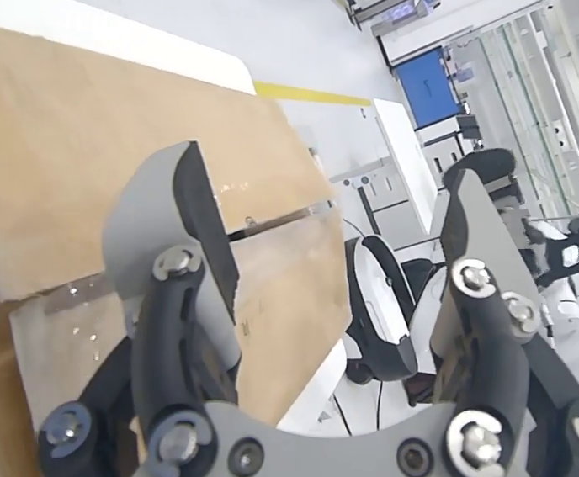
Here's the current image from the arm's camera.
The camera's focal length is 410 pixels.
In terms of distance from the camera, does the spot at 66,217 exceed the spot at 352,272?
no
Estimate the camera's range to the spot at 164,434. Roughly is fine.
roughly 7 cm
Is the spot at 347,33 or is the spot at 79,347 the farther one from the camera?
the spot at 347,33
